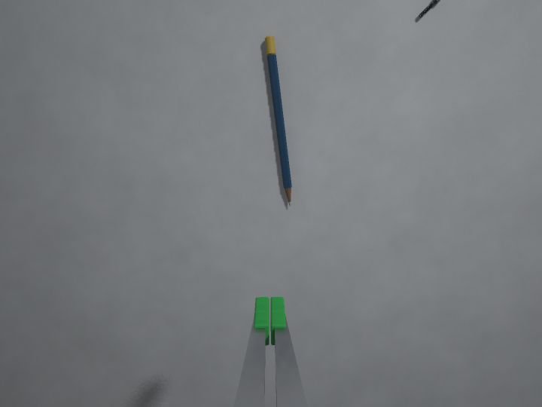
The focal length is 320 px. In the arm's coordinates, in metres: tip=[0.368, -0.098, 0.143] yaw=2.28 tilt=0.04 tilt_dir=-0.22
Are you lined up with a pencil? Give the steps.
Pencil: at (278, 114)
Where the gripper would land: (274, 220)
Offset right in the image ≈ 0.004 m
Offset up in the image ≈ 0.090 m
Image right, in the arm's axes = (cos(yaw), sin(yaw)) = (cos(2.28), sin(2.28)) = (-0.651, 0.759)
Image up, in the arm's axes = (-sin(yaw), cos(yaw)) = (-0.759, -0.651)
Move = offset right × image right + offset up × image up = 0.004 × (-0.651, 0.759) + 0.090 × (-0.759, -0.651) = (-0.071, -0.056) m
Target = tip + move = (0.368, -0.098) + (-0.071, -0.056) = (0.297, -0.154) m
Length of the move = √((-0.071)² + (-0.056)²) = 0.090 m
Lined up (within 0.02 m)? 0.090 ≥ 0.02, so no
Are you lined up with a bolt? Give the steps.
Bolt: at (428, 7)
Where the gripper would land: (274, 220)
Offset right in the image ≈ 0.115 m
Offset up in the image ≈ 0.168 m
Image right, in the arm's axes = (cos(yaw), sin(yaw)) = (cos(2.28), sin(2.28)) = (-0.651, 0.759)
Image up, in the arm's axes = (-sin(yaw), cos(yaw)) = (-0.759, -0.651)
Move = offset right × image right + offset up × image up = 0.115 × (-0.651, 0.759) + 0.168 × (-0.759, -0.651) = (-0.202, -0.022) m
Target = tip + move = (0.368, -0.098) + (-0.202, -0.022) = (0.166, -0.120) m
Length of the move = √((-0.202)² + (-0.022)²) = 0.203 m
Lined up (within 0.02 m)? 0.203 ≥ 0.02, so no
